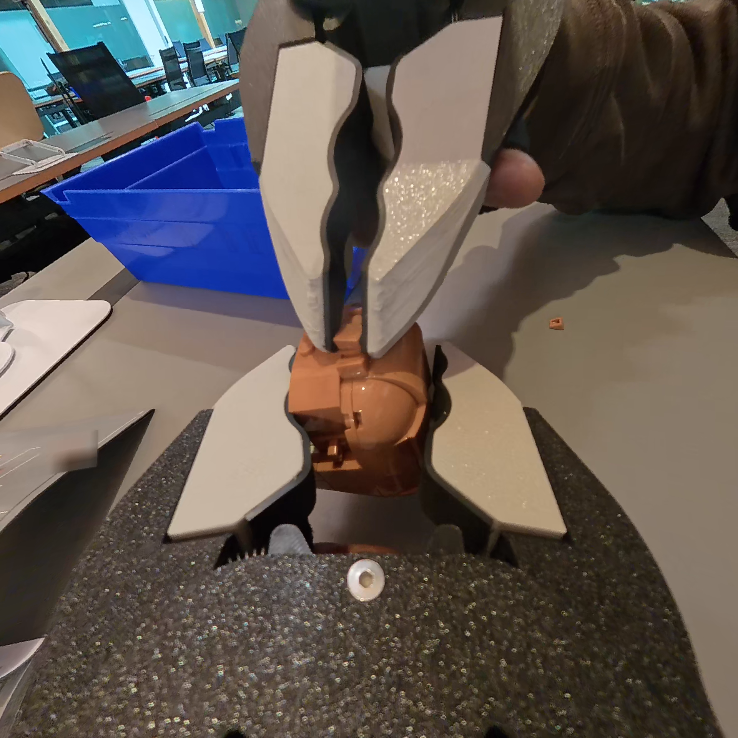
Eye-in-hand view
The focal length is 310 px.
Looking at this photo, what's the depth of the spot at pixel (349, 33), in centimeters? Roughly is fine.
It's 9 cm away.

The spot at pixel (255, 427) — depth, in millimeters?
Around 84 mm.

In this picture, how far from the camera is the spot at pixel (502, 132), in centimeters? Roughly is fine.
The depth is 8 cm.

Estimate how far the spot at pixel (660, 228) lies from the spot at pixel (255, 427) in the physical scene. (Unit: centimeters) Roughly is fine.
The distance is about 38 cm.

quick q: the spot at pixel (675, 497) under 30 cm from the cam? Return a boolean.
True

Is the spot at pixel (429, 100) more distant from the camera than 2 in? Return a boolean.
True

